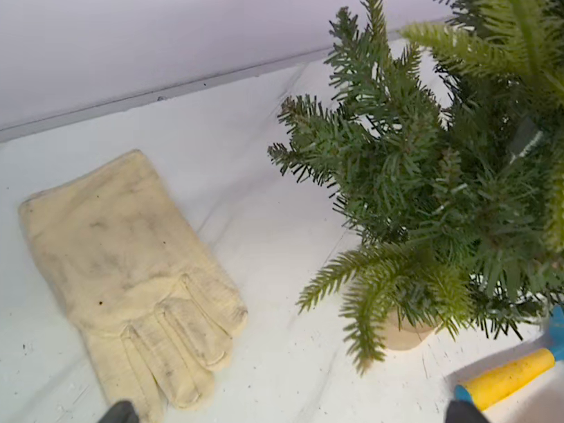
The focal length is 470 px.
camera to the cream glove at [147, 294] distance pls The cream glove at [147, 294] sits about 0.430 m away.
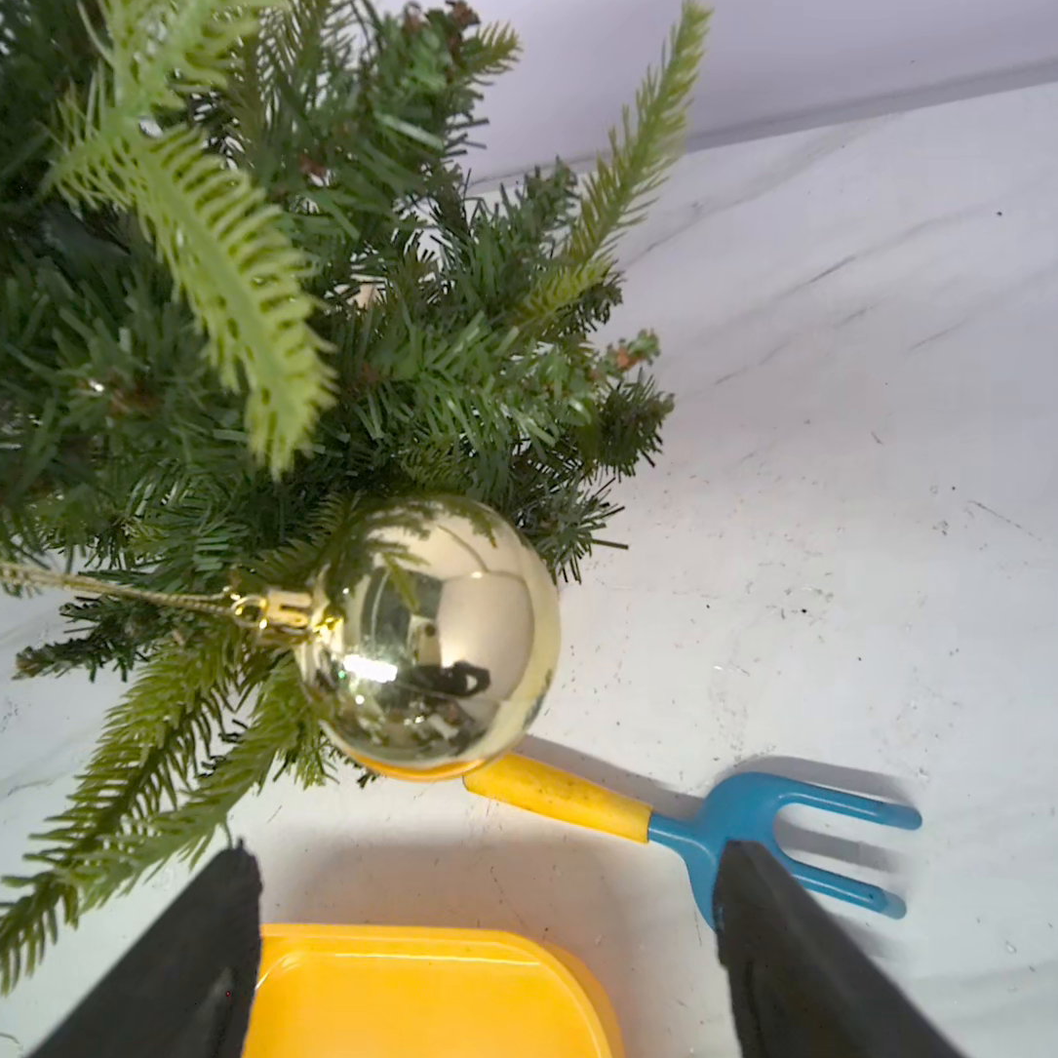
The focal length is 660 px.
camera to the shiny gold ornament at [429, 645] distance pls The shiny gold ornament at [429, 645] sits about 0.131 m away.
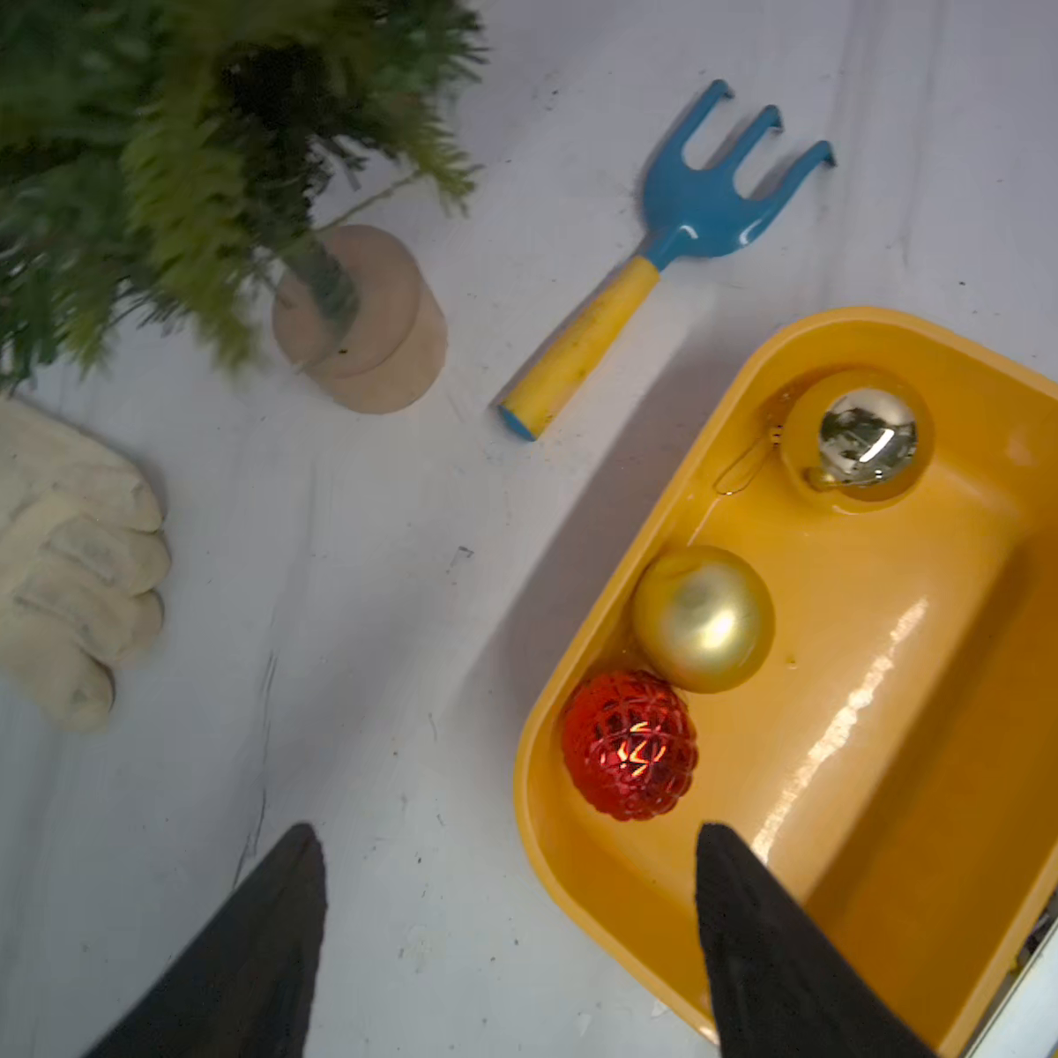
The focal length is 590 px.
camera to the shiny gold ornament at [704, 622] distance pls The shiny gold ornament at [704, 622] sits about 0.235 m away.
